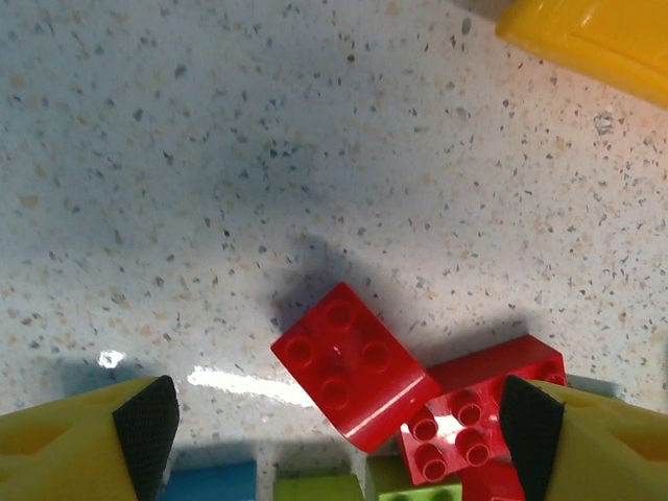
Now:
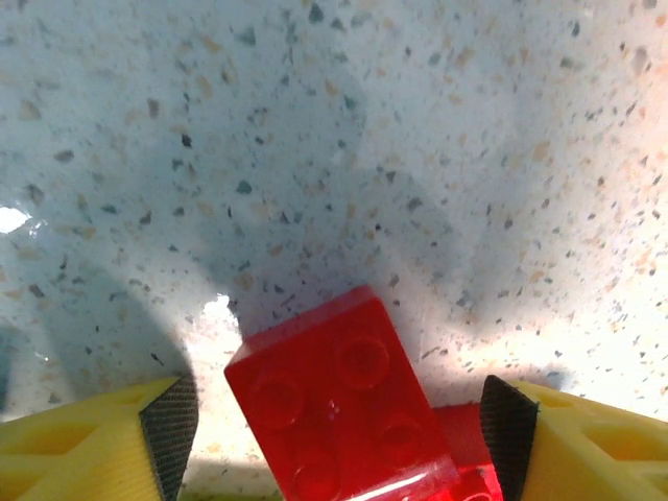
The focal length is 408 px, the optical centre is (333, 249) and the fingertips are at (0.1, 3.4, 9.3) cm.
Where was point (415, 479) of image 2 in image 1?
[404, 392]
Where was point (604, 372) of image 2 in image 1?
[565, 311]
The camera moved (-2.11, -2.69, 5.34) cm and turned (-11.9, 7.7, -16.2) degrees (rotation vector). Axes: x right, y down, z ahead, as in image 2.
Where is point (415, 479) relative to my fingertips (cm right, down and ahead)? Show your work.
In image 1: (404, 392)
Lens distortion: small
Without the rotation = (404, 392) rotated by (11.9, -7.7, 16.2) degrees = (318, 308)
Parallax in y = 308 - 479 = -171 px
Pixels from centre = 308 - 249 = 59 px
Depth = (focal length · move down - pixels from centre · move ahead) / parallax = (408 · (-2.69) - 59 · 5.34) / (-171) = (-1097.52 - 315.06) / (-171) = -1412.58 / (-171) = 8.3 cm
Right of the camera = (x - centre x) · depth / focal length = (415 - 333) · 8.3 / 408 = 1.7 cm
Down from the camera = (y - centre y) · depth / focal length = (479 - 249) · 8.3 / 408 = 4.7 cm
From the fingertips = (right, down, depth) - fingertips = (1.7, 4.7, 8.3) - (0.1, 3.4, 9.3) = (1.6, 1.3, -1.0) cm
Between the fingers? yes
